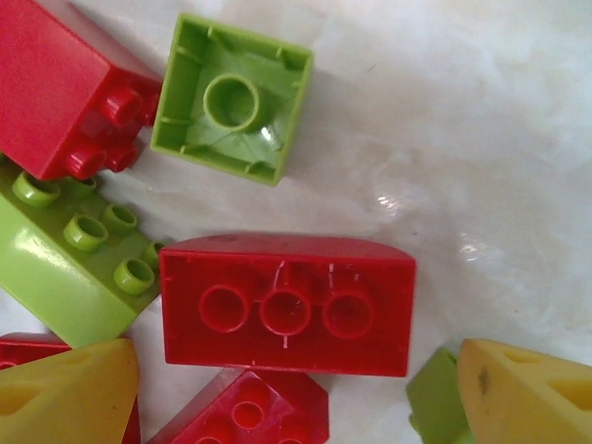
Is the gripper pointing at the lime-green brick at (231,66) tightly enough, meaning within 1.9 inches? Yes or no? No
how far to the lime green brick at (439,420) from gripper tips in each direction 1.5 inches to the right, 1.0 inches down, 0.0 inches forward
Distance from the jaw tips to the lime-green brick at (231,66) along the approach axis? 1.5 inches
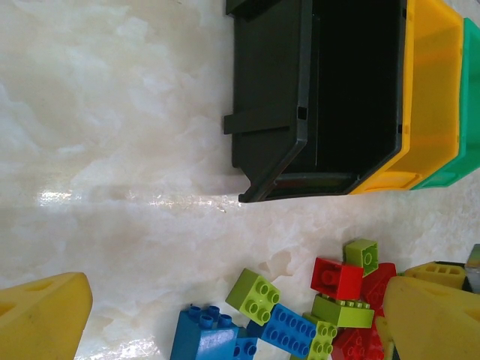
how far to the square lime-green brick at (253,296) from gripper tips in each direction 0.5 inches to the right, 4.3 inches down, 3.9 inches forward
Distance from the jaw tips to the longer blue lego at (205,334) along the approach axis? 2.3 inches
